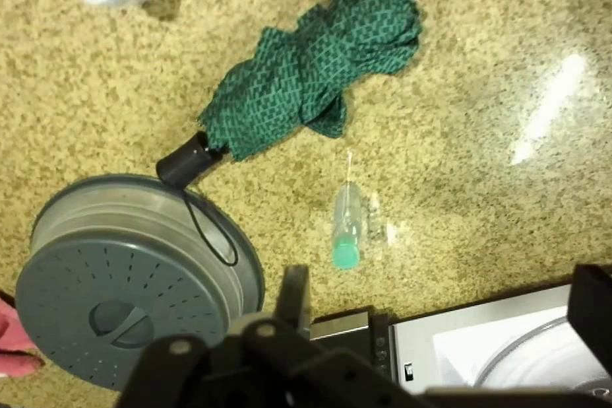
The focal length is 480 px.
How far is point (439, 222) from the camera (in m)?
0.525
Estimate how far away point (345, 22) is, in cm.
37.2
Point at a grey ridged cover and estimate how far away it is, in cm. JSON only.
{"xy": [121, 304], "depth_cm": 48.9}
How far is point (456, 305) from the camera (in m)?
0.584
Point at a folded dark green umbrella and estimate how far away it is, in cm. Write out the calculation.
Pixel: (311, 73)
Edges: (264, 29), (346, 105)
Apparent span = sqrt((346 - 264)^2 + (105 - 29)^2) = 112 px
Physical span: about 9.2 cm
Distance = focal length * physical span / apparent span = 480 * 9.2 / 112 = 39.4 cm
